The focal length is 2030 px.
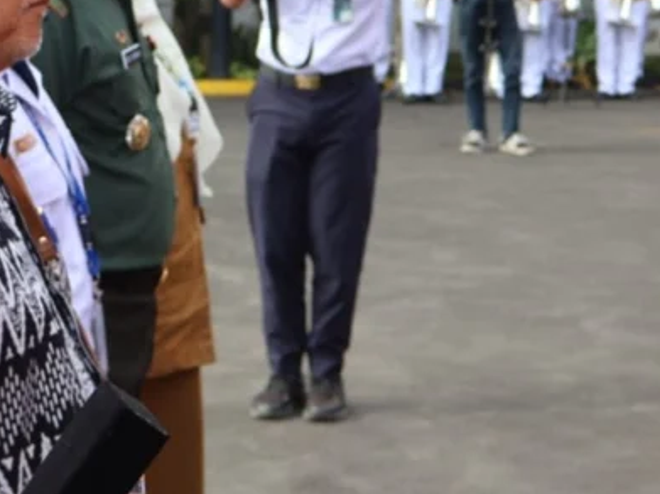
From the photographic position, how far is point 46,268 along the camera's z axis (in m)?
3.07

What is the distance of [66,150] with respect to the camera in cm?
396

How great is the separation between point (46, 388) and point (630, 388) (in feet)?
18.4

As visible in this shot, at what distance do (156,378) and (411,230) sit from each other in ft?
23.6

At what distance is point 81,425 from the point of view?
2.29 meters

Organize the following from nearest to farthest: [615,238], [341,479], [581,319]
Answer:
1. [341,479]
2. [581,319]
3. [615,238]

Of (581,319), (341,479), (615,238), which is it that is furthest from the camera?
(615,238)

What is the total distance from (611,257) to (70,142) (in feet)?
24.9

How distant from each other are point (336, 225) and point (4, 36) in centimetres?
470

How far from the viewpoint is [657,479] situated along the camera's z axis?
7.00 metres

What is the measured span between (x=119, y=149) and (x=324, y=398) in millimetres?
3274

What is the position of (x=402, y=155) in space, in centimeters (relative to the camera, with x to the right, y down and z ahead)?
(56, -71, 1577)

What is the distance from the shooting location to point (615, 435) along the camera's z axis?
757cm

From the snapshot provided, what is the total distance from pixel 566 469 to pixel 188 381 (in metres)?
2.30

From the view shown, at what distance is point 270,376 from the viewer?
8.27m

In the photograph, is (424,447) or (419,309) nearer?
(424,447)

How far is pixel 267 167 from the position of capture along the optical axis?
7.88m

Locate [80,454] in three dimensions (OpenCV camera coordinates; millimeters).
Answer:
(-280, 233, 2274)

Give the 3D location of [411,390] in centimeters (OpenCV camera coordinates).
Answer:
(33, 59, 830)

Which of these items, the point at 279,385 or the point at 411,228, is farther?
the point at 411,228

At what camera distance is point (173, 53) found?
5.68 meters

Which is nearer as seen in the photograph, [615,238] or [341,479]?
[341,479]

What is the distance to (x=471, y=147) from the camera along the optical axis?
1615cm
